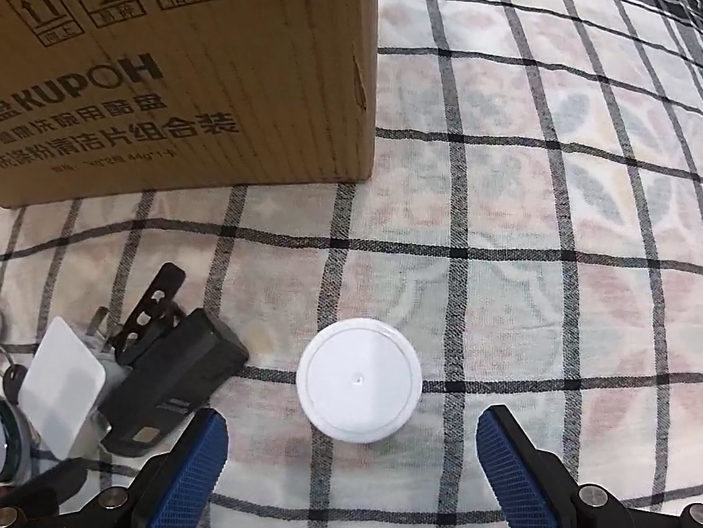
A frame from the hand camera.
For a 20 millimetres opening, is the white lid at column 360, row 373 narrow enough?
[A] No
[B] Yes
A
Which of the two, the white lid at column 360, row 373 or the plaid cloth at column 587, row 221, is further from the camera?
[A] the plaid cloth
[B] the white lid
A
how far away is the cardboard box from the camera in this shot
[A] 144 millimetres
[B] 45 millimetres
[C] 257 millimetres
[D] 80 millimetres
D
